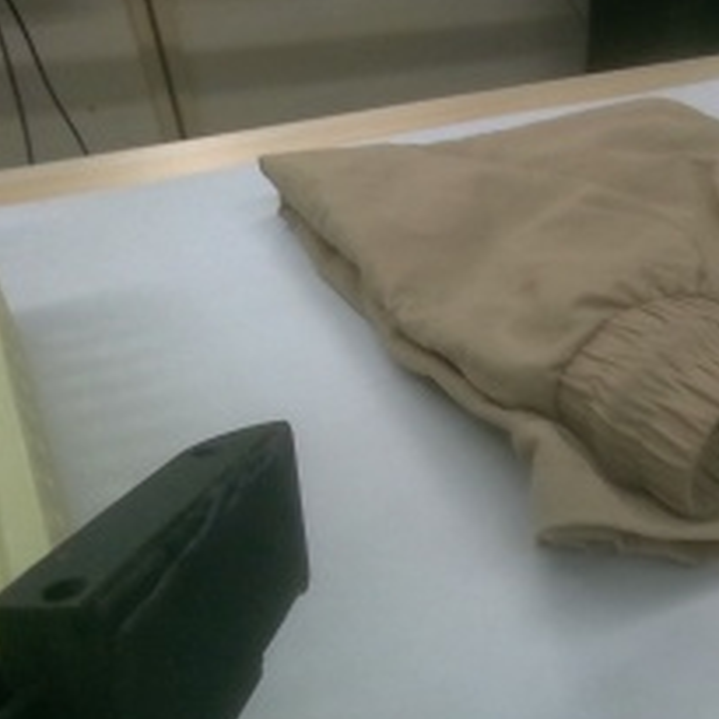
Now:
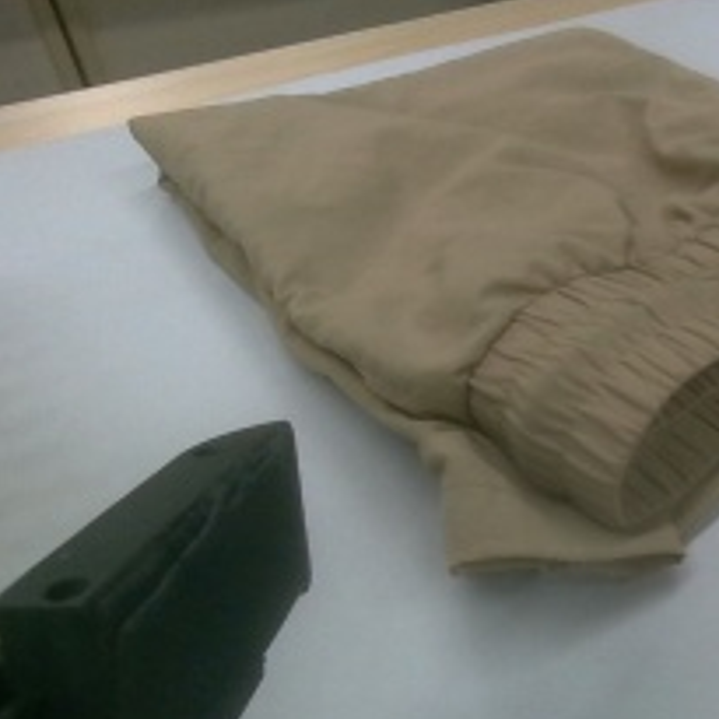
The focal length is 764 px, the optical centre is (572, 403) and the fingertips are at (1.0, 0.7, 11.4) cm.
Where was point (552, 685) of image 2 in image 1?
[622, 651]
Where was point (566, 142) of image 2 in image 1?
[643, 193]
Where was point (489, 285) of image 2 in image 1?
[580, 298]
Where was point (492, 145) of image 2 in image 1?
[577, 191]
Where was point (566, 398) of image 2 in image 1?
[647, 392]
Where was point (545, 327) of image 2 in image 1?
[629, 335]
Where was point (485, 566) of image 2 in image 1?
[569, 533]
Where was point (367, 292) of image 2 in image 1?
[468, 304]
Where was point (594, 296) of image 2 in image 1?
[672, 313]
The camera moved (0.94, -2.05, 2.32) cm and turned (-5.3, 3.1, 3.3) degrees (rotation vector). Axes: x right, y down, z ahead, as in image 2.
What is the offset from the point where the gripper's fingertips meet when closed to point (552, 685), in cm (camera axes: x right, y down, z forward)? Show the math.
Same point in image 1: (622, 651)
Lens distortion: small
With the camera's turn undone = (622, 651) rotated by (5.3, -3.1, -3.3) degrees = (592, 572)
Shift in y = 572 - 685 = -113 px
Pixels from centre = 572 - 403 = 169 px
Depth = (focal length * move down - pixels from centre * move ahead) / shift = (764 * (-2.05) - 169 * 2.32) / (-113) = (-1566.2 - 392.08) / (-113) = -1958.28 / (-113) = 17.3 cm
Right of the camera = (x - centre x) * depth / focal length = (552 - 572) * 17.3 / 764 = -0.5 cm
Down from the camera = (y - centre y) * depth / focal length = (685 - 403) * 17.3 / 764 = 6.4 cm
Offset = (right, down, depth) - fingertips = (-0.5, 6.4, 17.3) - (1.0, 0.7, 11.4) = (-1.5, 5.7, 5.9) cm
Between the fingers? no
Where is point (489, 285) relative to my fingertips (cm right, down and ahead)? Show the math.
Same point in image 1: (580, 298)
Lens distortion: small
With the camera's turn undone = (580, 298) rotated by (5.3, -3.1, -3.3) degrees = (530, 226)
Shift in y = 226 - 285 = -59 px
Pixels from centre = 226 - 403 = -177 px
Depth = (focal length * move down - pixels from centre * move ahead) / shift = (764 * (-2.05) - (-177) * 2.32) / (-59) = (-1566.2 - (-410.64)) / (-59) = -1155.56 / (-59) = 19.6 cm
Right of the camera = (x - centre x) * depth / focal length = (489 - 572) * 19.6 / 764 = -2.1 cm
Down from the camera = (y - centre y) * depth / focal length = (285 - 403) * 19.6 / 764 = -3.0 cm
Offset = (right, down, depth) - fingertips = (-2.1, -3.0, 19.6) - (1.0, 0.7, 11.4) = (-3.1, -3.7, 8.2) cm
Between the fingers? no
